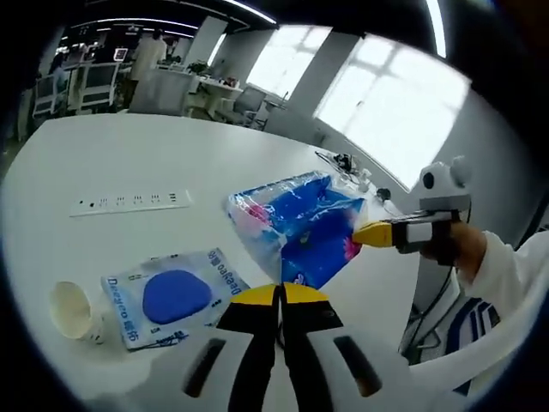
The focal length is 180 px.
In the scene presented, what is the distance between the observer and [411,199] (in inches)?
64.62

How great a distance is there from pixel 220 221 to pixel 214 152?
0.32 m

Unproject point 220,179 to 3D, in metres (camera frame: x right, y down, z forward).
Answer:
(-0.166, -0.067, 0.483)

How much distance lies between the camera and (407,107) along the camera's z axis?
1.54m

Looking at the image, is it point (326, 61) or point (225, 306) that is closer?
point (225, 306)

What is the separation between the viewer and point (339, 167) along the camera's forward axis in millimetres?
1285

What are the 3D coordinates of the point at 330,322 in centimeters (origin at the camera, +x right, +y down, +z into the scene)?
(2.2, 5.1, 6.4)

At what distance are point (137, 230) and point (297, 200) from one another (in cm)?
28.7

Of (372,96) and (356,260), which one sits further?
(372,96)

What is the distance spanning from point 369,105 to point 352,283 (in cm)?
231.2

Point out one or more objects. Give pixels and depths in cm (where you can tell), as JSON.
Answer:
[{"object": "white power strip", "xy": [128, 203], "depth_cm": 26.9}, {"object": "white paper cup", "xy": [74, 309]}, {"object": "white table", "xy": [214, 163], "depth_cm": 53.1}]

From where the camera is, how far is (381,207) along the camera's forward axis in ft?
3.53

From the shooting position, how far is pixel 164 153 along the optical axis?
0.44 meters

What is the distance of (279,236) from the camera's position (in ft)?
0.42

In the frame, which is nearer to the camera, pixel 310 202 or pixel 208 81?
pixel 310 202

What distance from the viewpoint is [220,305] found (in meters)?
0.23

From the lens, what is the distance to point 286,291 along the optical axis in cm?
9.8

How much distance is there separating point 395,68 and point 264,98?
2036mm
